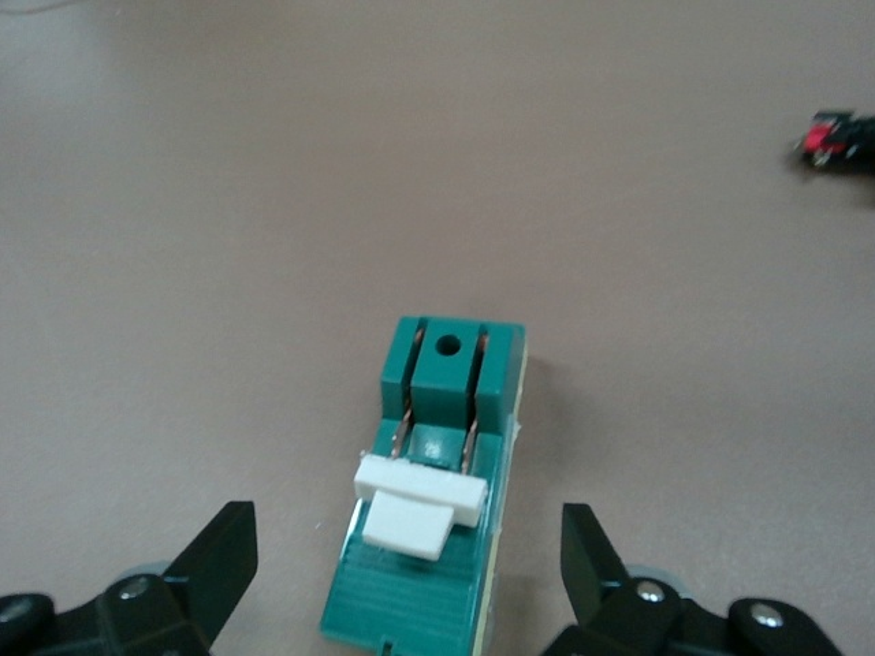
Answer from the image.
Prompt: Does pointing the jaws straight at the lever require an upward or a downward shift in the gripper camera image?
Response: Up

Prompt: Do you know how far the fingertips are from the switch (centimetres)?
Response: Around 1.9 cm

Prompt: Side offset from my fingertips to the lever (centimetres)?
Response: Right 0.3 cm

